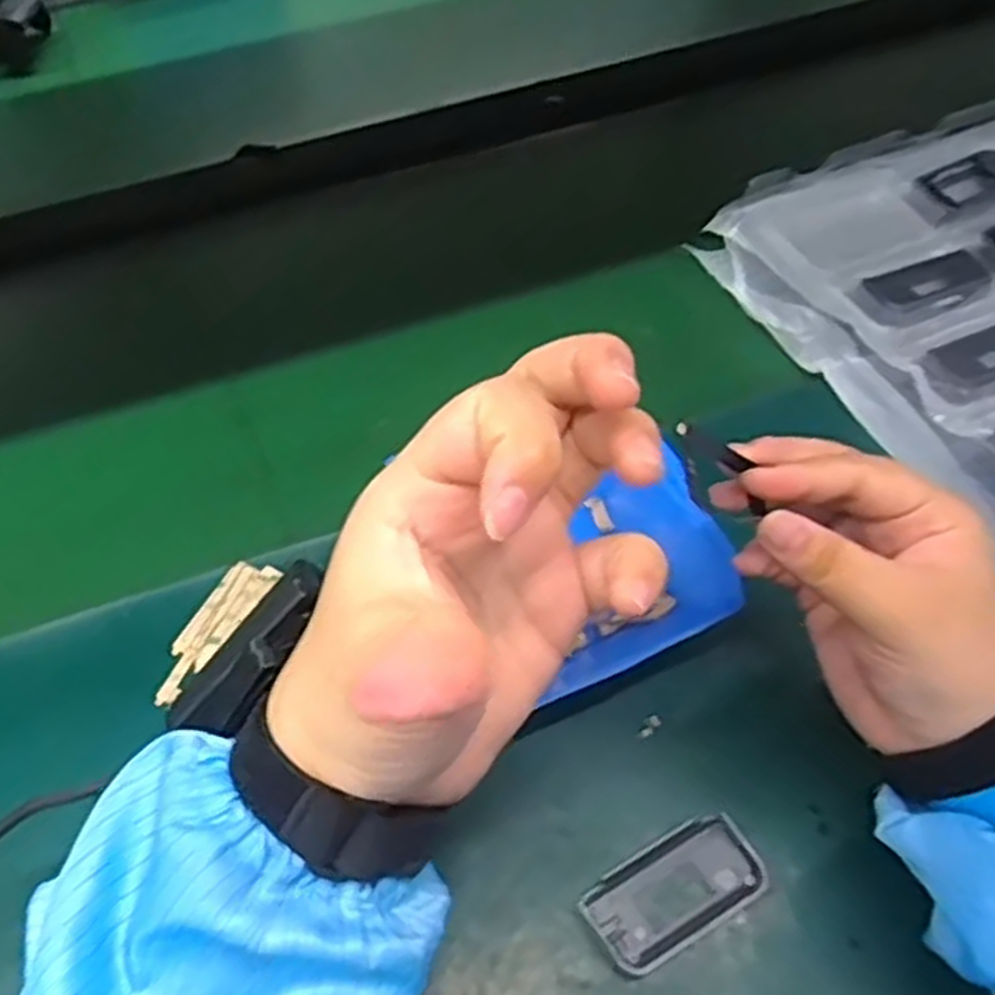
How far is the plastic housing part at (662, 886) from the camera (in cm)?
39.9
